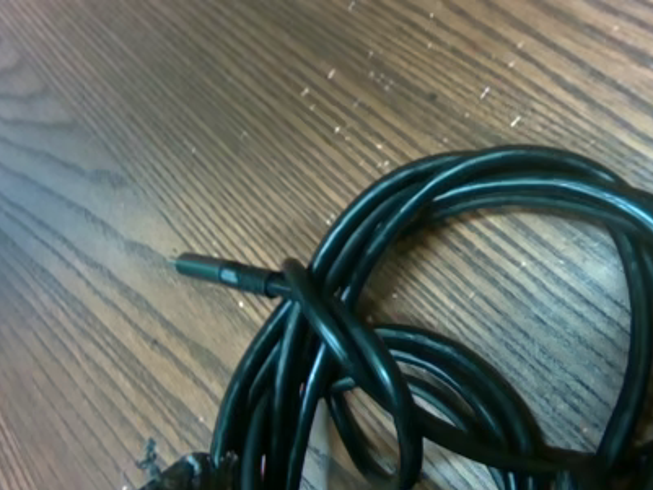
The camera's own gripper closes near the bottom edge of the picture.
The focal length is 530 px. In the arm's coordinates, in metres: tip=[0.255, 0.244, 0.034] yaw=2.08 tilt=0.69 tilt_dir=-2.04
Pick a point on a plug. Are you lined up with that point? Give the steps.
Plug: at (210, 272)
Spot straight below the gripper: (431, 465)
Offset right in the picture ≈ -0.092 m
Offset up in the picture ≈ 0.051 m
Picture right, in the arm's axes = (cos(yaw), sin(yaw)) = (cos(2.08), sin(2.08)) = (-0.487, 0.873)
Picture up, in the arm's axes = (-sin(yaw), cos(yaw)) = (-0.873, -0.487)
Move = offset right × picture right + offset up × picture up = -0.092 × (-0.487, 0.873) + 0.051 × (-0.873, -0.487) = (0.000, -0.105) m
Goal = tip + move = (0.255, 0.244) + (0.000, -0.105) = (0.255, 0.139) m
Length of the move = √(0.000² + (-0.105)²) = 0.105 m
Lined up (within 0.02 m)? 0.105 ≥ 0.02, so no
